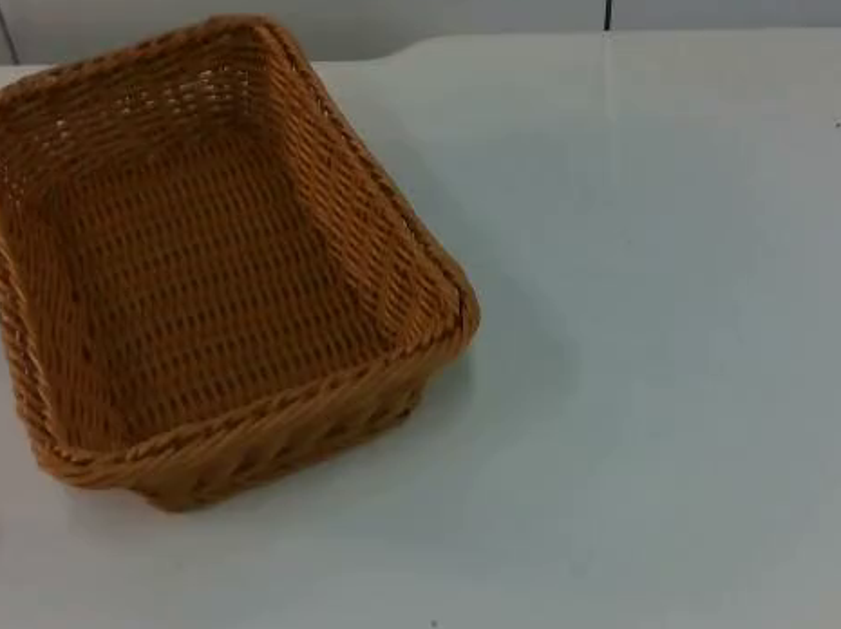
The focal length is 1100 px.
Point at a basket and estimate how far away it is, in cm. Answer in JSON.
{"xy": [228, 300], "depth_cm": 56.0}
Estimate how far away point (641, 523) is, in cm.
47.5
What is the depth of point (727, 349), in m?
0.541
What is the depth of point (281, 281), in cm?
56.8
